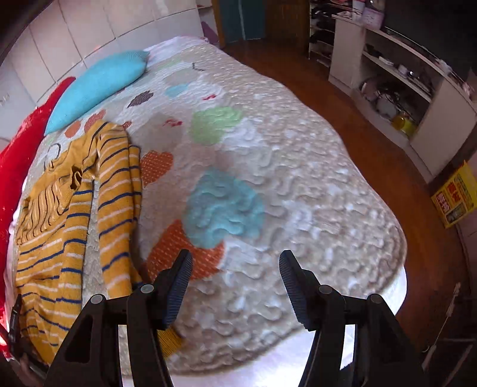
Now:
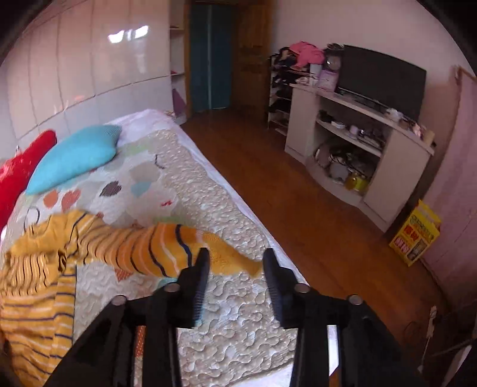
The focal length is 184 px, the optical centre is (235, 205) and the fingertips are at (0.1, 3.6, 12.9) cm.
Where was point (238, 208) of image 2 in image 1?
[299, 101]
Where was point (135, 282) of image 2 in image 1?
[166, 183]
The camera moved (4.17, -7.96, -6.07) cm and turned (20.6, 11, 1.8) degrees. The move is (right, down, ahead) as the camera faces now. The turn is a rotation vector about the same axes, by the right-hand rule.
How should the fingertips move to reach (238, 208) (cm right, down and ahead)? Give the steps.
Match in image 1: (299, 101)
Lens distortion: too large to triangulate
Estimated depth: about 38.2 cm
Right of the camera = (x - centre x) * depth / focal length = (238 - 235) * 38.2 / 184 = 0.6 cm
Down from the camera = (y - centre y) * depth / focal length = (208 - 205) * 38.2 / 184 = 0.6 cm
Offset = (right, down, depth) - fingertips = (0.6, 0.6, 38.2) - (0.1, 3.6, 12.9) = (0.5, -3.0, 25.3) cm
Would closing now pinch that exact spot? no
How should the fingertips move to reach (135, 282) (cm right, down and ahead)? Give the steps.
Match in image 1: (166, 183)
Lens distortion: too large to triangulate
Estimated depth: about 26.0 cm
Right of the camera: about -17.1 cm
Down from the camera: about 13.1 cm
Offset = (right, down, depth) - fingertips = (-17.1, 13.1, 26.0) - (0.1, 3.6, 12.9) = (-17.2, 9.5, 13.1) cm
Would closing now pinch that exact spot? no
